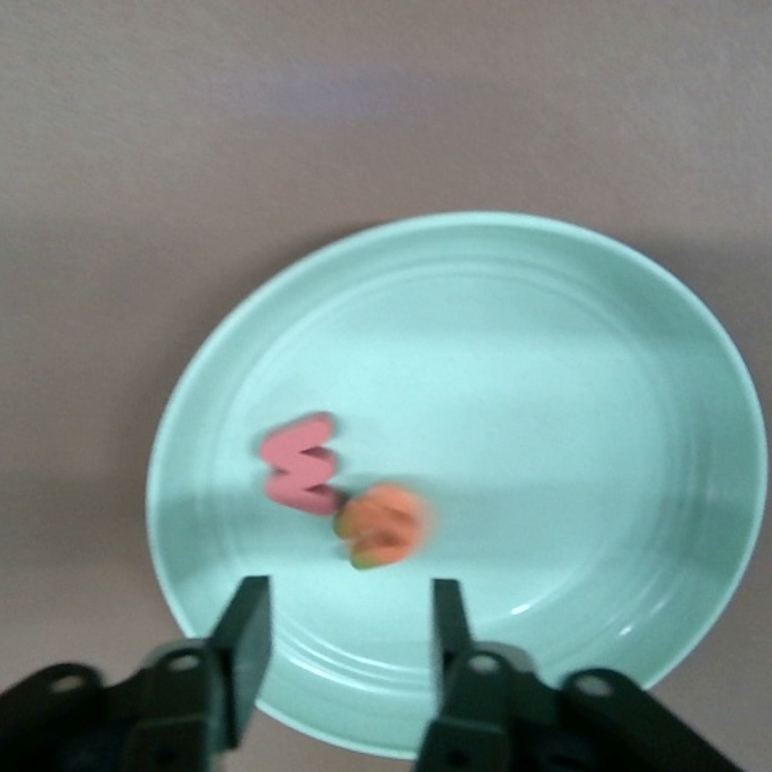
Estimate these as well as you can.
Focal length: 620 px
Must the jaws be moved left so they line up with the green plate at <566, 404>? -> Nope
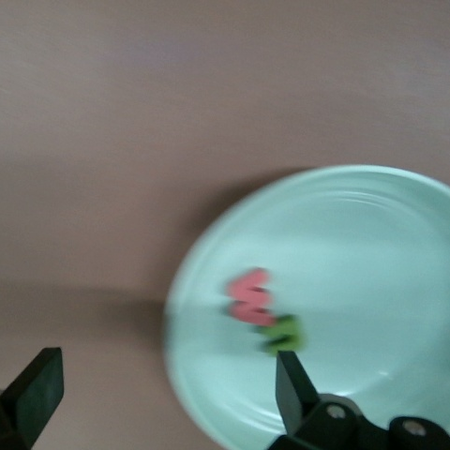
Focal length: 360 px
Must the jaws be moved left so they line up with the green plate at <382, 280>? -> Nope
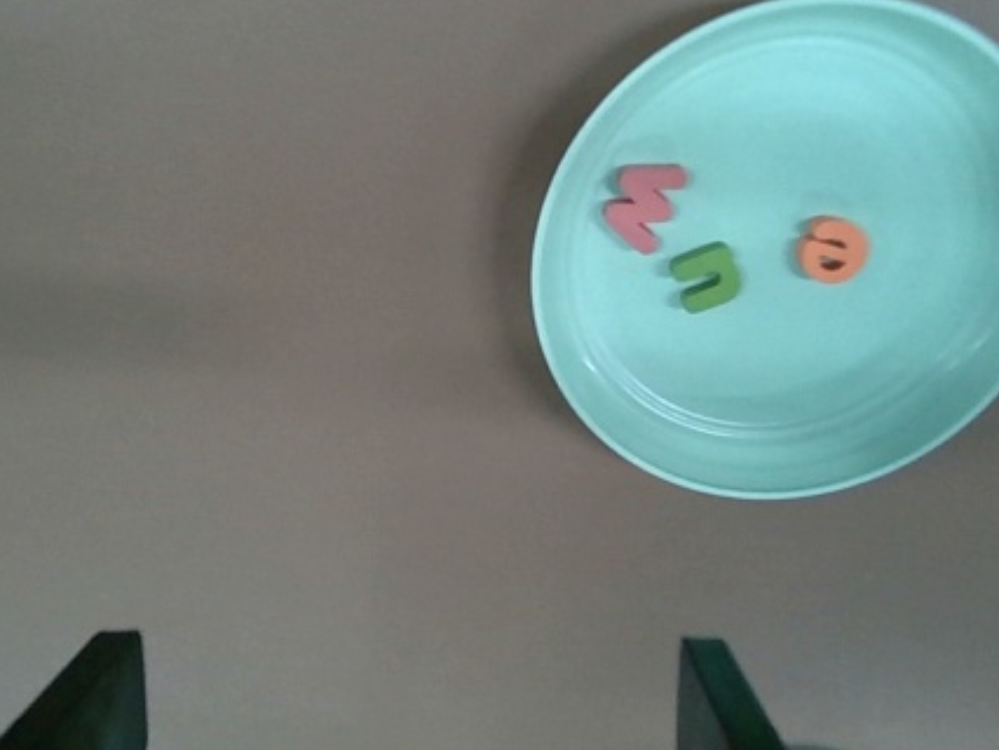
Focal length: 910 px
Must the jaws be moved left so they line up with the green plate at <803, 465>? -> Nope
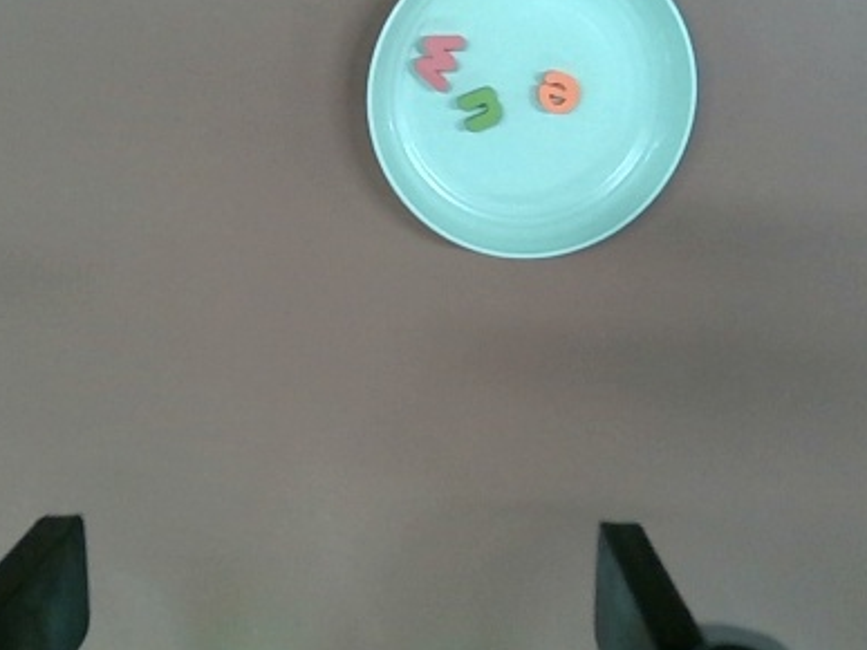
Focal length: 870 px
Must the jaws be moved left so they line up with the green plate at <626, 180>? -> Nope
